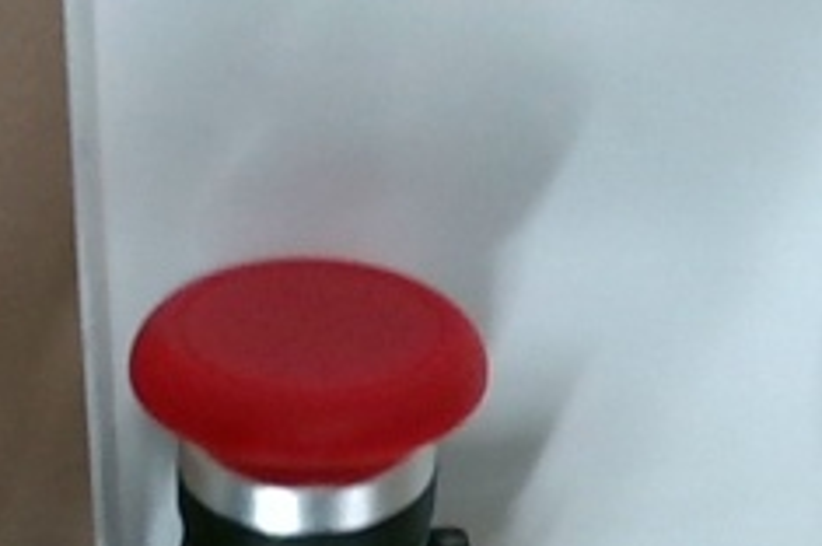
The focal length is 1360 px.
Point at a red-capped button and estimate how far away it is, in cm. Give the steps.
Location: (306, 372)
Endpoints: (131, 371), (484, 371)
Apparent size = 484 - 131 = 353 px
Real size ≈ 4.1 cm
Distance = focal length × real size / apparent size = 1360 × 4.1 / 353 = 15.8 cm
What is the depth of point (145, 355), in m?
0.157
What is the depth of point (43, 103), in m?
0.302
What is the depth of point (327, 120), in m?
0.175
